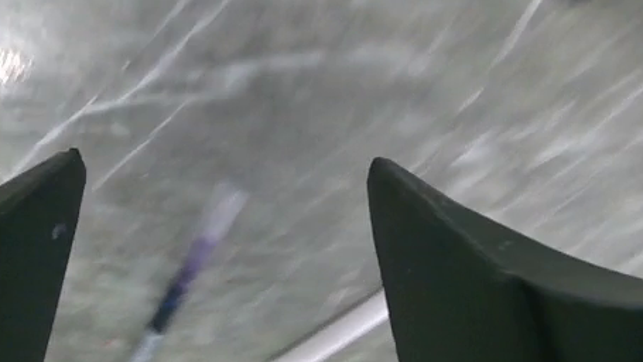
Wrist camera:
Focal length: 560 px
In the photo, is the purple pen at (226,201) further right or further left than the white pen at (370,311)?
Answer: Left
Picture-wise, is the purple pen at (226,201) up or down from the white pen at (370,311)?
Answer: Up
